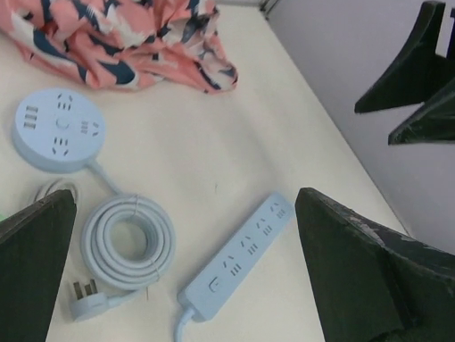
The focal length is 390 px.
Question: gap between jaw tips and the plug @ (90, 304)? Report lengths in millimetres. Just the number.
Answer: 277

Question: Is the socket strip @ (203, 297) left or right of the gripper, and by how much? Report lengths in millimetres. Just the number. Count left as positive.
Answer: -18

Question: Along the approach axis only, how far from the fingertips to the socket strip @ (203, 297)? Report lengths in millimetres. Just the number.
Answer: 65

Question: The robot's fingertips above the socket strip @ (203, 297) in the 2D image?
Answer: yes

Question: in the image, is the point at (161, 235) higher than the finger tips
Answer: no

